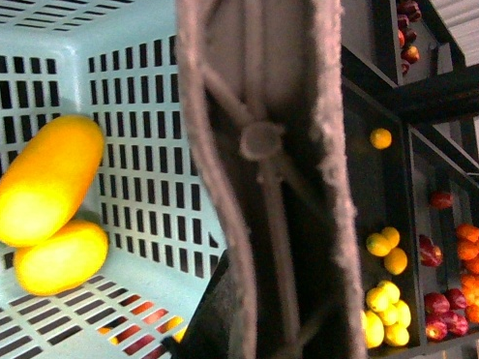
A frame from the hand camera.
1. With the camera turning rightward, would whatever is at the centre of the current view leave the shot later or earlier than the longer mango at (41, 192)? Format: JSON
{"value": "later"}
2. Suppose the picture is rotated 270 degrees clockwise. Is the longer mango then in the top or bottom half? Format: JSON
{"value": "bottom"}
